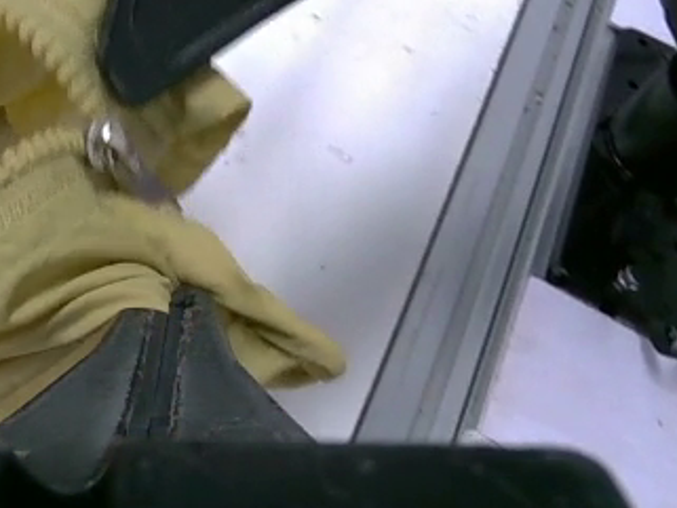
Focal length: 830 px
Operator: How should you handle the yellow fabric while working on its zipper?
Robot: Hold the cloth gently but firmly near the zipper, keeping loose folds away from the teeth so they don't get caught.
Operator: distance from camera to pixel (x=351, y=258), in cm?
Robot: 40.0
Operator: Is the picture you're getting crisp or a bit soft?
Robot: It's a bit soft, with fine details slightly blurred.
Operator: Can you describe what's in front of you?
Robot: My dark gripper is at a piece of yellow fabric with a zipper and a shiny metal zipper slider. The fabric is over a scuffed white surface, with a grey metal rail running along its side. Beyond the rail there is some black equipment on another pale surface.
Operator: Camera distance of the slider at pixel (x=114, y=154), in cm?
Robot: 15.5
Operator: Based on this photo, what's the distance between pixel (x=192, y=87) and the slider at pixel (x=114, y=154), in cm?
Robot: 2.0
